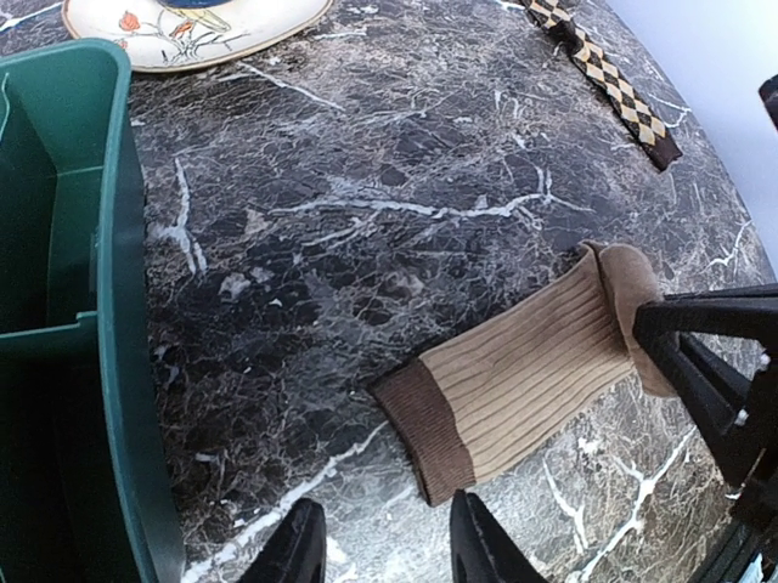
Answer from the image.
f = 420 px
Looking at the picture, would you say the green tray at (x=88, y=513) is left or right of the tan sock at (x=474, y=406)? left
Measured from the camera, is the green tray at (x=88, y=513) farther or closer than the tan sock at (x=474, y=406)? closer
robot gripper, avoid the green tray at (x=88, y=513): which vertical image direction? up
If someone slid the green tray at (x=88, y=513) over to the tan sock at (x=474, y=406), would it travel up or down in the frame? up
